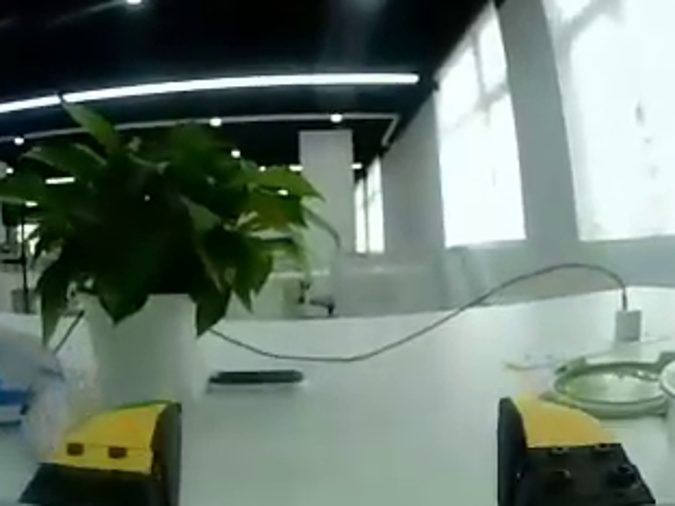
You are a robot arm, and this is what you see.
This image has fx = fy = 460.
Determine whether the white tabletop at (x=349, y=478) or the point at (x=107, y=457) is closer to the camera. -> the point at (x=107, y=457)
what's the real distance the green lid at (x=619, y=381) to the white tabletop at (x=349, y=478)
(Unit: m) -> approximately 0.327 m
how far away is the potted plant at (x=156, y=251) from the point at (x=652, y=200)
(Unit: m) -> approximately 1.967 m
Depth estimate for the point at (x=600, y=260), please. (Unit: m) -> approximately 2.026 m
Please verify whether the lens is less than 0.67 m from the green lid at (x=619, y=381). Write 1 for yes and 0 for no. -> 1
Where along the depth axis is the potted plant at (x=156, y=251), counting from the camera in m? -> approximately 0.387 m
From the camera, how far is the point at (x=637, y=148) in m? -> approximately 1.693 m
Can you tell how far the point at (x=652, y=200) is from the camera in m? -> approximately 1.624 m
